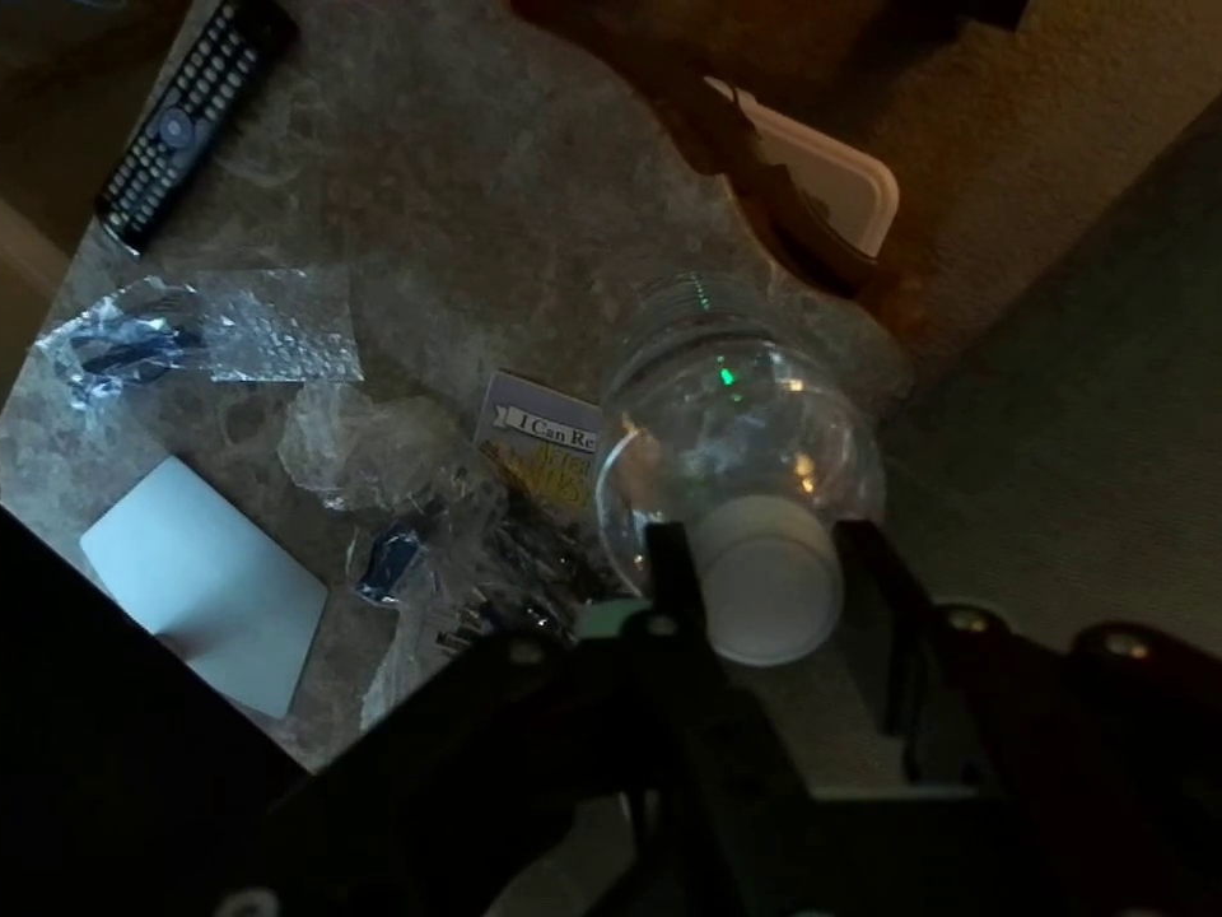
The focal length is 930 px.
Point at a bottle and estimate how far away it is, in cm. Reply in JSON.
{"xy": [736, 437], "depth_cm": 20.2}
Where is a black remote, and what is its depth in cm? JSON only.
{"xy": [220, 87], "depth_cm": 62.2}
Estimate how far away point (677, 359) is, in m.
0.229
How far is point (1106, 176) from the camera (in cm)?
102.7
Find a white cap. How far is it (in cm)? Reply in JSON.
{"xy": [764, 549], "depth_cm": 16.4}
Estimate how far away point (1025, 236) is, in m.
1.061
